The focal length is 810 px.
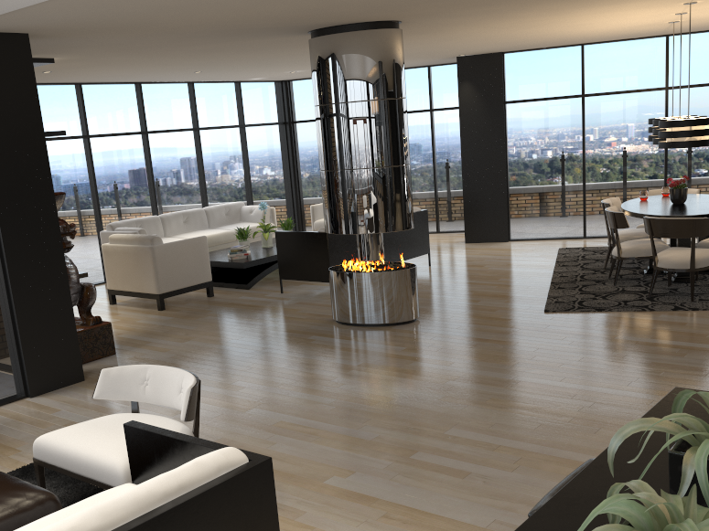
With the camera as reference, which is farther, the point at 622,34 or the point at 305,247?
the point at 622,34

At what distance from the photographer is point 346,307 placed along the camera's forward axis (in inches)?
305

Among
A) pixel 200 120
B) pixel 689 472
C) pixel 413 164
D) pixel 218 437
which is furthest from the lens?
pixel 413 164

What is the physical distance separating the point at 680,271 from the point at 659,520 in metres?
7.00

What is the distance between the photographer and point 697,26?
1042 cm

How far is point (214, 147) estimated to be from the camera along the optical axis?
1298cm

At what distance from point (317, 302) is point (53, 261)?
3310 millimetres

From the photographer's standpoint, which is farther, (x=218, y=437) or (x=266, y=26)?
(x=266, y=26)

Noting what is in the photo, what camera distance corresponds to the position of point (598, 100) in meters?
11.6

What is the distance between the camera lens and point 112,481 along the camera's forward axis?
370 centimetres

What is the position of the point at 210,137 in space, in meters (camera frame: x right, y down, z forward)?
(-2.27, -2.01, 12.91)

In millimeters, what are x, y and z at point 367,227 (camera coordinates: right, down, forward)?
(117, -350, 7479)

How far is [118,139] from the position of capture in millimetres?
11566

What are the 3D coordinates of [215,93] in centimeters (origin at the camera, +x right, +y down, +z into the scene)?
(-220, -271, 1295)

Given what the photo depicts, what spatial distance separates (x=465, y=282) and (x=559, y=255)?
1893 mm

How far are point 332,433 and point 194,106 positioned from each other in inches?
340

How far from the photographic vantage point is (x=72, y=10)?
533 cm

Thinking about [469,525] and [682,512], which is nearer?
[682,512]

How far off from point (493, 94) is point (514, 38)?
6.52 feet

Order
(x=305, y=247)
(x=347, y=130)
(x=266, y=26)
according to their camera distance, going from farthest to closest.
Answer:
1. (x=305, y=247)
2. (x=347, y=130)
3. (x=266, y=26)

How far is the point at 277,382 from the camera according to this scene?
20.2ft

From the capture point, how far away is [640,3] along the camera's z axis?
24.6 ft

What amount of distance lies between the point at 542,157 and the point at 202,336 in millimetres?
6353
